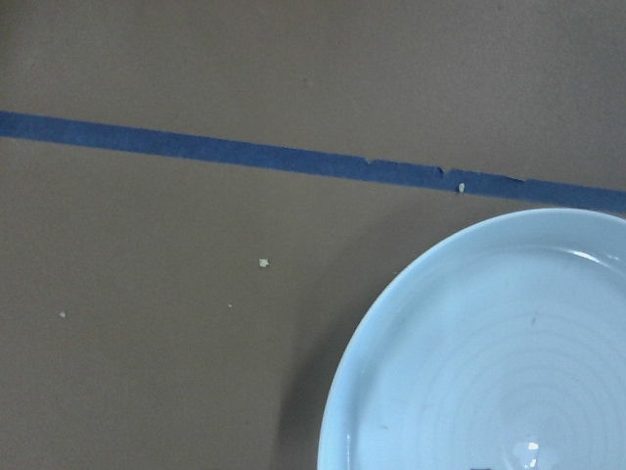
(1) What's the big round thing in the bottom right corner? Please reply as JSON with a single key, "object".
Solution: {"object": "plate"}
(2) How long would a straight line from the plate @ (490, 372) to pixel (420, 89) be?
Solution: That's roughly 11.9 centimeters.
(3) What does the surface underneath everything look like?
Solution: A plain, matte brownish-grey surface
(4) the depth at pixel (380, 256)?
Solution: Pixel (380, 256) sits about 18.4 centimeters away.
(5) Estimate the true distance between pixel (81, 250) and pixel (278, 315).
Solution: The distance is about 7.8 centimeters.
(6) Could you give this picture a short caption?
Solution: Pale dish beside blue tape
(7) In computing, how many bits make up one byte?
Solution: Eight bits
